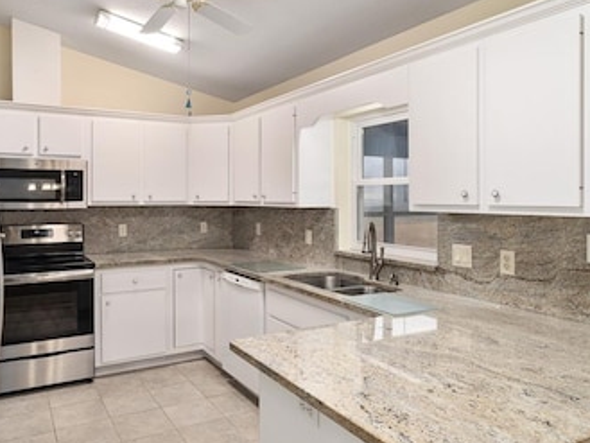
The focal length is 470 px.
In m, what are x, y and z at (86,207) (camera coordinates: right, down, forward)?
(-1.75, -0.12, 3.76)

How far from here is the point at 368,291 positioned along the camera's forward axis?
9.67 feet

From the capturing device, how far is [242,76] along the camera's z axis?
13.2ft

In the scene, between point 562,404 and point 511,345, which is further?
point 511,345

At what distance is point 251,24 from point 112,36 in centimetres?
140

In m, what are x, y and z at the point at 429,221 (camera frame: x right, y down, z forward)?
(0.77, -0.01, 2.86)

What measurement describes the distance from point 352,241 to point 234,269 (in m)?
0.89

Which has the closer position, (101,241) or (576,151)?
(576,151)

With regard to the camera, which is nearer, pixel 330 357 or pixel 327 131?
pixel 330 357

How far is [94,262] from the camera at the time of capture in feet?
11.7

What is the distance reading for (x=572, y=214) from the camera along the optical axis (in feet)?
6.01

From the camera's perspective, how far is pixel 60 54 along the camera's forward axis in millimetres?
3795

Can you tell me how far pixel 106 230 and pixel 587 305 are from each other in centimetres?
360

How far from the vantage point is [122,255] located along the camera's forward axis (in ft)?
13.2

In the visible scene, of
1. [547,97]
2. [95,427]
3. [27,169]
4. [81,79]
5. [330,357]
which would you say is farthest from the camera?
[81,79]

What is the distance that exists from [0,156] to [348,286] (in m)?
2.70

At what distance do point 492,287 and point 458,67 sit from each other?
3.53 feet

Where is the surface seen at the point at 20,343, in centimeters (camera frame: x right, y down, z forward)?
(-195, 86, 317)

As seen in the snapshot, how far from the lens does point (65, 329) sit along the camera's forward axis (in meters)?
3.36

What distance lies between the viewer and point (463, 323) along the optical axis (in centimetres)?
207

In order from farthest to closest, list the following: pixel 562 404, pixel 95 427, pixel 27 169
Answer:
pixel 27 169 > pixel 95 427 > pixel 562 404

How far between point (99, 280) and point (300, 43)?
2.31 metres

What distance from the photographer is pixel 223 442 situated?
2.72 meters
